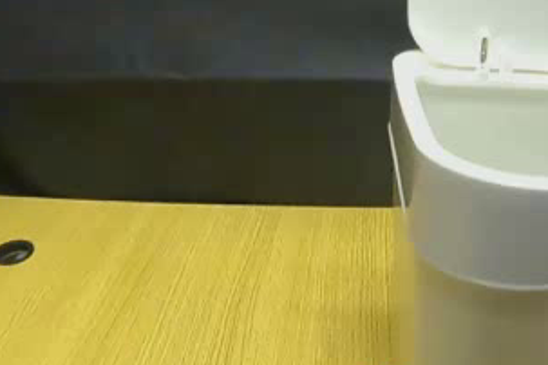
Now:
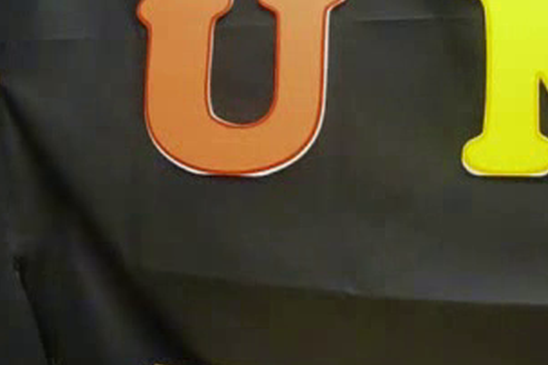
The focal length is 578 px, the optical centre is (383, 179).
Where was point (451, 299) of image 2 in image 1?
[273, 88]
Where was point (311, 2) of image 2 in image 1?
out of view
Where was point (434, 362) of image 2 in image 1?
[262, 160]
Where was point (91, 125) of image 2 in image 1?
out of view
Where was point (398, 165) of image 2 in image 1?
out of view
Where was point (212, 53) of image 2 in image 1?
out of view
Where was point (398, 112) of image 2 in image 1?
out of view
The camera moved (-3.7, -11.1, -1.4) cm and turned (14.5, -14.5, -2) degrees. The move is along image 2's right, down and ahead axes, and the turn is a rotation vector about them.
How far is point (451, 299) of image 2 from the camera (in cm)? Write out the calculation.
Match in image 1: (273, 88)
Lens distortion: too large to triangulate
Depth ~ 64.6 cm
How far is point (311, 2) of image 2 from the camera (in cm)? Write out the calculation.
Match in image 1: out of view, so can't triangulate
Depth ~ 64.7 cm
